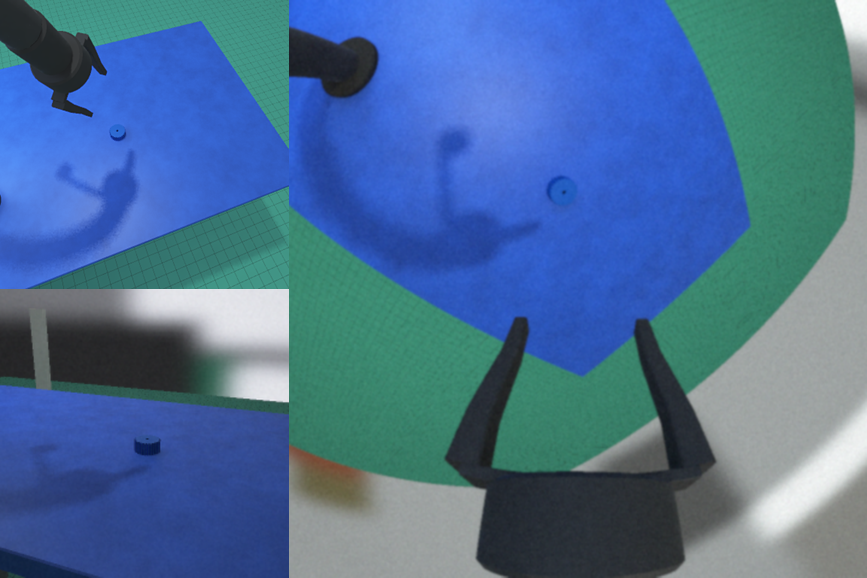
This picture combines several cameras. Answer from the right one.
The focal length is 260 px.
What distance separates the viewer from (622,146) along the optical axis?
395 mm

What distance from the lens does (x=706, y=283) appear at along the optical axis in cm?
224.7

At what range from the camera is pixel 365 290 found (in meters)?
1.148

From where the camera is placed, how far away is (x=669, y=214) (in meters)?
0.515

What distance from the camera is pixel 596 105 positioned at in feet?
1.110

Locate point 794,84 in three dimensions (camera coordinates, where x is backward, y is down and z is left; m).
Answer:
(-1.205, -1.827, -1.895)

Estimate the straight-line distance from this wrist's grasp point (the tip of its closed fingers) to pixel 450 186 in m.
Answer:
0.310

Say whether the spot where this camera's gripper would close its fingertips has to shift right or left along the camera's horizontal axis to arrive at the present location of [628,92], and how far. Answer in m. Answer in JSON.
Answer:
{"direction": "right", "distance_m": 0.077}

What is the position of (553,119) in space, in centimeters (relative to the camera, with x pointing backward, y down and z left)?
(-33.4, -25.3, 4.0)

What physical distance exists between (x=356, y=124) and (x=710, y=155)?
0.648m

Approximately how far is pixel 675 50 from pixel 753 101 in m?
1.738

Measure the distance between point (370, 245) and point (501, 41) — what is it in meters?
0.369

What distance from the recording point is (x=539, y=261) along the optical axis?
476mm

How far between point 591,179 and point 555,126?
110 millimetres

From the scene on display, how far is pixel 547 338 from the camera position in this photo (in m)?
0.604

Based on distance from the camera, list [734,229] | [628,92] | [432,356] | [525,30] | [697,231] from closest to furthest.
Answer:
[525,30]
[628,92]
[697,231]
[734,229]
[432,356]

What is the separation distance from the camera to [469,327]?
5.153ft

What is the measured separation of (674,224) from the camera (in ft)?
1.764

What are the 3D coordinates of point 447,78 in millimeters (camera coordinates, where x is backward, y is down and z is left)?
(-242, -284, 182)

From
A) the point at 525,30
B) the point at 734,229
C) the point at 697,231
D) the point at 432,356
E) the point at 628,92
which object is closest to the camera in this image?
the point at 525,30

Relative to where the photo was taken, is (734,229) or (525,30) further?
(734,229)

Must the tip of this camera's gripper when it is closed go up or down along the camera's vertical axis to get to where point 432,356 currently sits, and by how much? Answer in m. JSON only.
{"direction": "down", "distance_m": 0.438}

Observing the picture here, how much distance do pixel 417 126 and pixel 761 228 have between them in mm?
2791

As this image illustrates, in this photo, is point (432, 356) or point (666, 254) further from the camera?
point (432, 356)

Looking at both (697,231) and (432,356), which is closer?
(697,231)

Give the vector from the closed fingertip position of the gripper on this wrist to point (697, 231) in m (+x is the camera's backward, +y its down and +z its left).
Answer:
(-0.403, -0.165, -0.288)

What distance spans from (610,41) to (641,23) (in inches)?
2.94
